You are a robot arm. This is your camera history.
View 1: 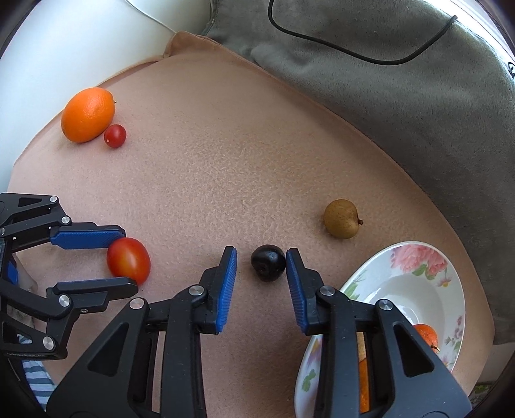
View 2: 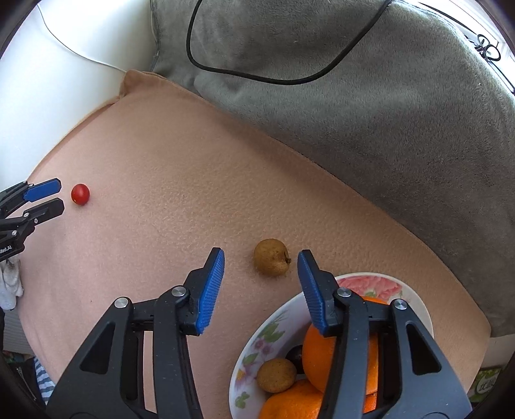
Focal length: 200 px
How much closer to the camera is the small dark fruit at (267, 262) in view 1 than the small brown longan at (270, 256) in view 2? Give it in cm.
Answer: 2.3 centimetres.
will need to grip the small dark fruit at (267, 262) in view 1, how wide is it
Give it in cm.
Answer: 2.1 centimetres.
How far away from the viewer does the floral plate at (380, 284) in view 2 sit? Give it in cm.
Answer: 12.5 centimetres.
